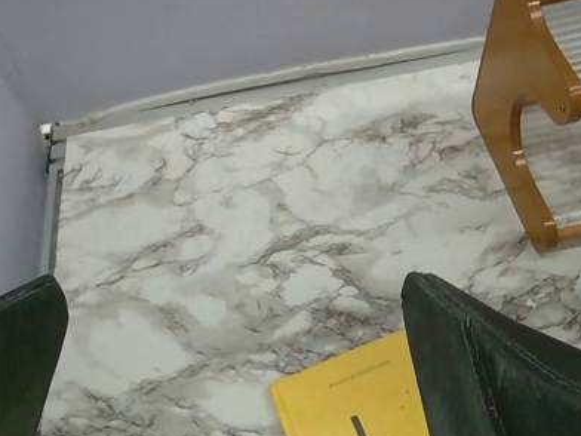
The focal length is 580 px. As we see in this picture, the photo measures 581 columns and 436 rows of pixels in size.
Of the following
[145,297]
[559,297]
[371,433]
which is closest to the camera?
[371,433]

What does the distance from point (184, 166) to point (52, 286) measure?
0.53 meters

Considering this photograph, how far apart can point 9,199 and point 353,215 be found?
1.238 ft

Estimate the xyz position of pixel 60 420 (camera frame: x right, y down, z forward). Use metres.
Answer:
(-0.212, 0.186, 0.524)

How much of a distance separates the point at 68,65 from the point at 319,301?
405mm

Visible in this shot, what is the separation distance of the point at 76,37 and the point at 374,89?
1.136ft

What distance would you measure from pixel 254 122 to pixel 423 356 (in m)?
0.57

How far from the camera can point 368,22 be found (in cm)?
68.1

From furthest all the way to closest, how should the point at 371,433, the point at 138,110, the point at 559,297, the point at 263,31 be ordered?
1. the point at 138,110
2. the point at 263,31
3. the point at 559,297
4. the point at 371,433

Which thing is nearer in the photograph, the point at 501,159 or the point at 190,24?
the point at 501,159

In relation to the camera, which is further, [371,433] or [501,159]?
[501,159]

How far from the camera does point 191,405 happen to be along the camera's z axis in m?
0.52

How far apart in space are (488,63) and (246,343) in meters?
0.36

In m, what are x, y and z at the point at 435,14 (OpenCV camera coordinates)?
(0.168, -0.238, 0.684)

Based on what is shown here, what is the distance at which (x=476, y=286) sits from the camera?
548 mm

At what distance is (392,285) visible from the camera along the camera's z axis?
558 mm

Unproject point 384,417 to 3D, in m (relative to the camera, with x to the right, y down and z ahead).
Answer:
(0.077, 0.164, 0.483)

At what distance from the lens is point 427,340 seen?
133 mm

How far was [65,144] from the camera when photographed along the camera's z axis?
705 millimetres

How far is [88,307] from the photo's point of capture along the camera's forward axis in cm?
57.9

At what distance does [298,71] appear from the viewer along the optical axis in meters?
0.72

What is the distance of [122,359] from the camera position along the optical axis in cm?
54.7

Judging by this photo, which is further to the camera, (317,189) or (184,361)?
(317,189)
